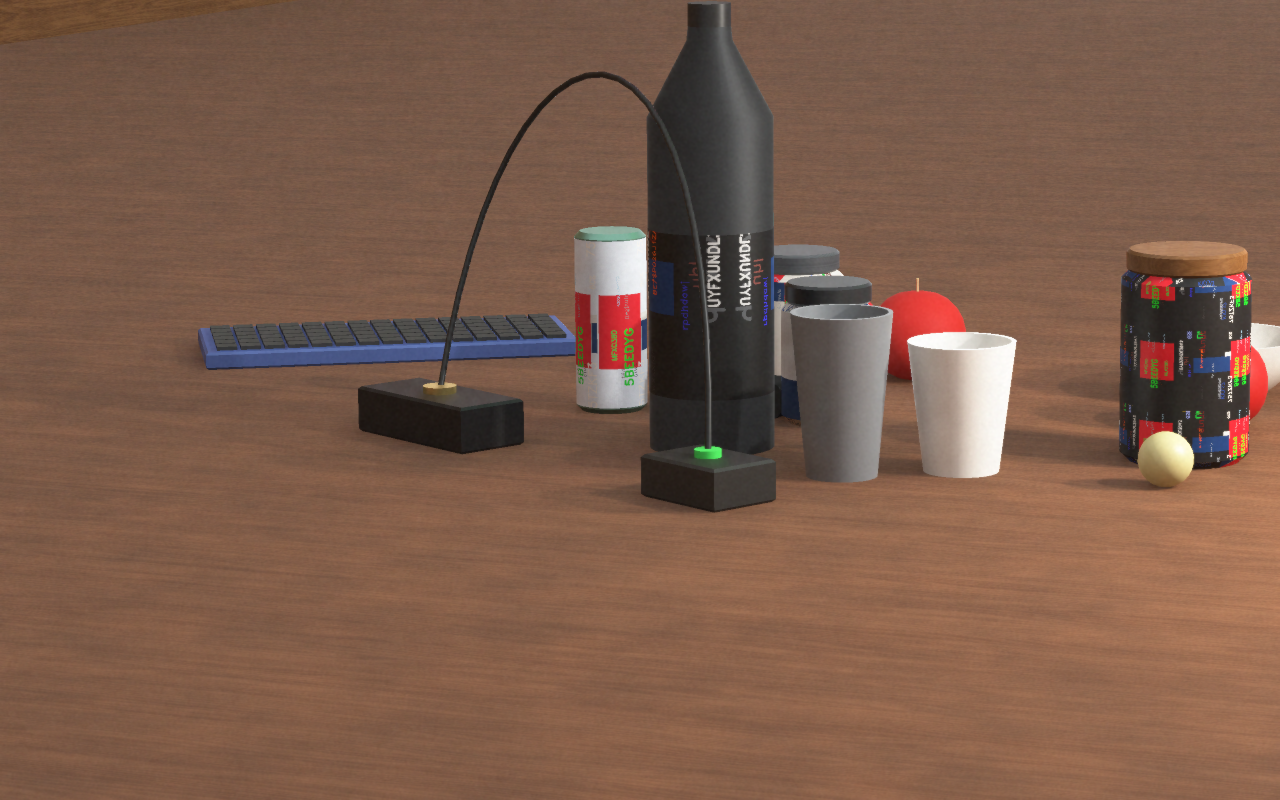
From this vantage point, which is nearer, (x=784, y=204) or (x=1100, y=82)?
(x=784, y=204)

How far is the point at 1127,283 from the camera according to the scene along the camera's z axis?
2447 millimetres

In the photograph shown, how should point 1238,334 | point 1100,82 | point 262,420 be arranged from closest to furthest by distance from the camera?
point 1238,334 → point 262,420 → point 1100,82

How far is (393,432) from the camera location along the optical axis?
2581 mm

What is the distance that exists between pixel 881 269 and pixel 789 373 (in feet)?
2.615

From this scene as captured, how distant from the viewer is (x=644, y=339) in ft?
8.770

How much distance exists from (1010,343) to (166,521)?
1.883ft

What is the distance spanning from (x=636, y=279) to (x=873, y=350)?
1.013ft

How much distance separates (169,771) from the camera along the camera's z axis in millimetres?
1749

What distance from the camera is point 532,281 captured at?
10.946 ft

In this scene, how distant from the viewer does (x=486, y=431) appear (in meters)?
2.533

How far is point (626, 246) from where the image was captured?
2.647 m

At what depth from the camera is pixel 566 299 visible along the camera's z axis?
127.00 inches

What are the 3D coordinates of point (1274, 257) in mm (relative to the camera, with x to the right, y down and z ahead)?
(604, -136, 3440)

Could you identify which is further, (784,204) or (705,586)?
(784,204)

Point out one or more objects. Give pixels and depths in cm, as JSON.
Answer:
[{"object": "ball", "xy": [1165, 459], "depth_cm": 236.9}, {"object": "keyboard", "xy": [383, 341], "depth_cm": 290.6}]

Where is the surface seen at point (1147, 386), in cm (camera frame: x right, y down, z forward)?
(34.3, -0.9, 244.1)

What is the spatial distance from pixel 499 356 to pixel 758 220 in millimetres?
476
